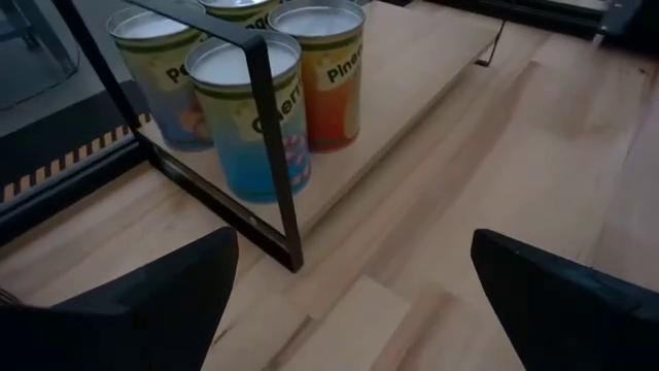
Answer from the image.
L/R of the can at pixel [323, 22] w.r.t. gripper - Left
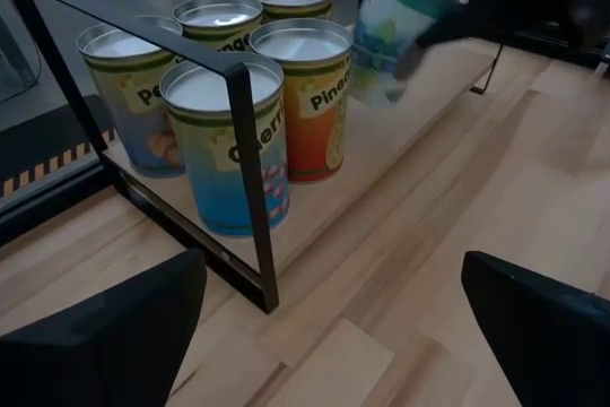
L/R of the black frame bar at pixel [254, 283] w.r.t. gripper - Left
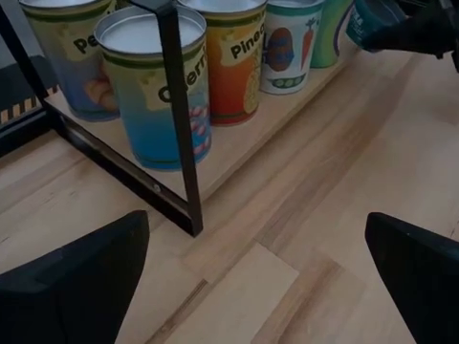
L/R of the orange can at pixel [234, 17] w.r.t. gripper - Left
